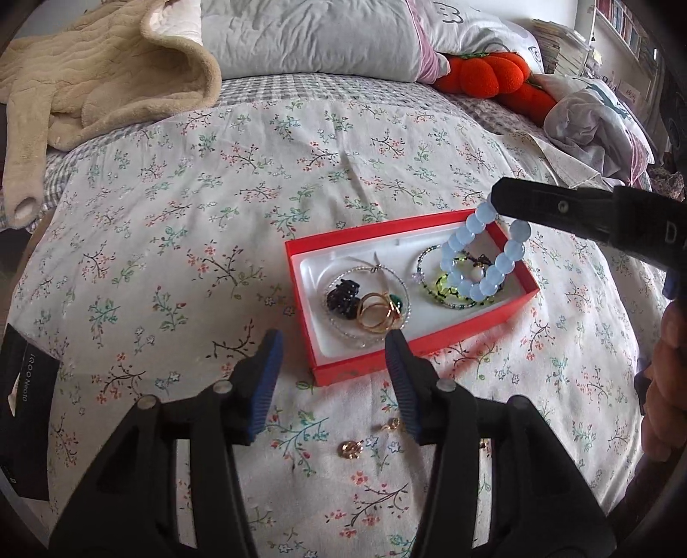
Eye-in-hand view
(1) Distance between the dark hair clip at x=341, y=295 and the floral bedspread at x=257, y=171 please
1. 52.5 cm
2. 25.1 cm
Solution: 2
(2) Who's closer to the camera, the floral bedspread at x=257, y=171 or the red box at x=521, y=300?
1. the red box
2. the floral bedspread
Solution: 1
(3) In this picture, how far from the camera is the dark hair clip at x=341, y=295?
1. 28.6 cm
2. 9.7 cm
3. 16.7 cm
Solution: 3
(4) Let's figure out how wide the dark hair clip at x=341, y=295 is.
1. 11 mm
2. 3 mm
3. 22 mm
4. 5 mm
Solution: 3
